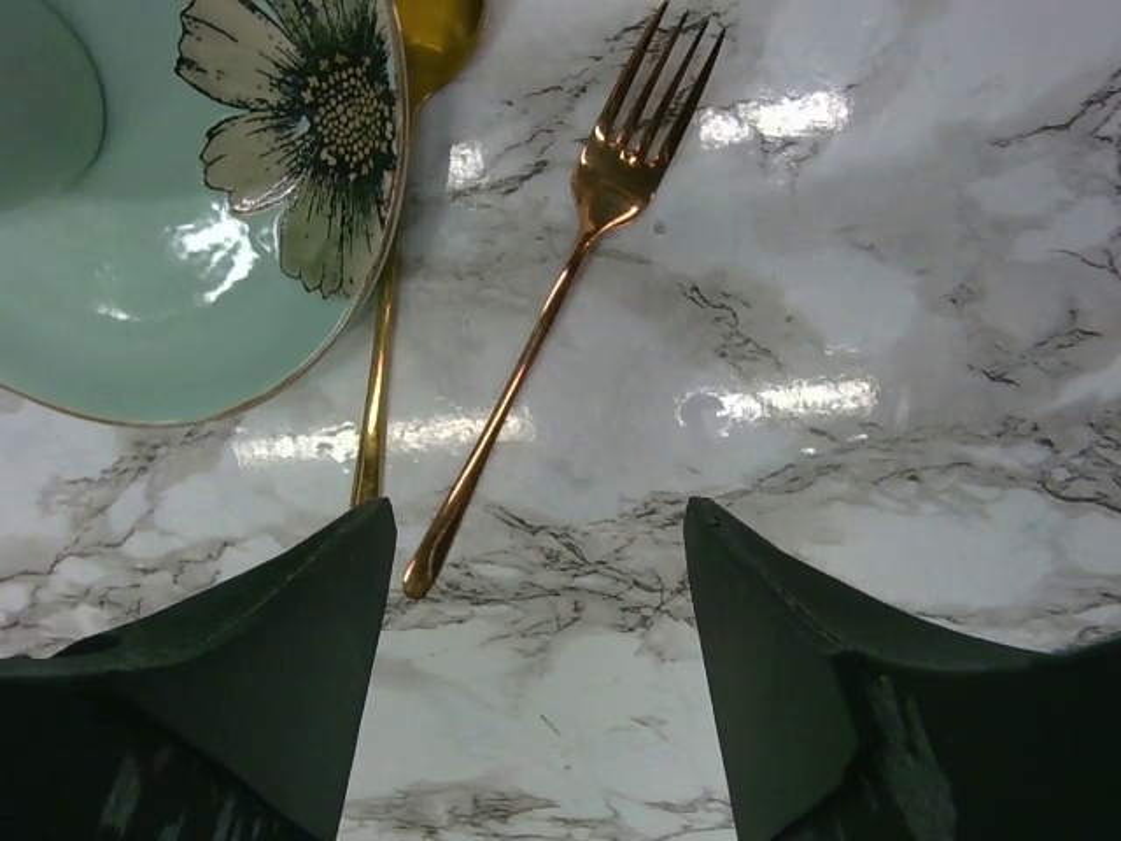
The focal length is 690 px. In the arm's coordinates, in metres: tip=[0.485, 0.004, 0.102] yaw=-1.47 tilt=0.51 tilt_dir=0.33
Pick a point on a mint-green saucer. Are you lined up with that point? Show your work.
Mint-green saucer: pixel (172, 288)
Spot straight below the gripper: (579, 390)
Error right in the image ~ -0.129 m
Error up in the image ~ 0.035 m
Image right, in the arm's axes = (cos(yaw), sin(yaw)) = (cos(-1.47), sin(-1.47)) = (0.101, -0.995)
Image up, in the arm's axes = (-sin(yaw), cos(yaw)) = (0.995, 0.101)
Move = error right * image right + error up * image up = -0.129 * (0.101, -0.995) + 0.035 * (0.995, 0.101) = (0.022, 0.132) m
Target = tip + move = (0.485, 0.004) + (0.022, 0.132) = (0.507, 0.136) m
Distance to move = sqrt(0.022**2 + 0.132**2) = 0.134 m
Lined up (within 0.02 m)? 0.134 >= 0.02, so no
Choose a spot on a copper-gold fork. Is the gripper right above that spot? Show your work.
Copper-gold fork: pixel (624, 162)
Spot straight below the gripper: (579, 390)
Error right in the image ~ 0.014 m
Error up in the image ~ 0.071 m
Image right, in the arm's axes = (cos(yaw), sin(yaw)) = (cos(-1.47), sin(-1.47)) = (0.101, -0.995)
Image up, in the arm's axes = (-sin(yaw), cos(yaw)) = (0.995, 0.101)
Move = error right * image right + error up * image up = 0.014 * (0.101, -0.995) + 0.071 * (0.995, 0.101) = (0.072, -0.007) m
Target = tip + move = (0.485, 0.004) + (0.072, -0.007) = (0.557, -0.003) m
Distance to move = sqrt(0.072**2 + (-0.007)**2) = 0.072 m
Lined up (within 0.02 m)? 0.072 >= 0.02, so no
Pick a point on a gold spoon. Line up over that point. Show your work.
Gold spoon: pixel (442, 30)
Spot straight below the gripper: (579, 390)
Error right in the image ~ -0.034 m
Error up in the image ~ 0.104 m
Image right, in the arm's axes = (cos(yaw), sin(yaw)) = (cos(-1.47), sin(-1.47)) = (0.101, -0.995)
Image up, in the arm's axes = (-sin(yaw), cos(yaw)) = (0.995, 0.101)
Move = error right * image right + error up * image up = -0.034 * (0.101, -0.995) + 0.104 * (0.995, 0.101) = (0.100, 0.044) m
Target = tip + move = (0.485, 0.004) + (0.100, 0.044) = (0.585, 0.048) m
Distance to move = sqrt(0.100**2 + 0.044**2) = 0.109 m
Lined up already (within 0.02 m)? 0.109 >= 0.02, so no
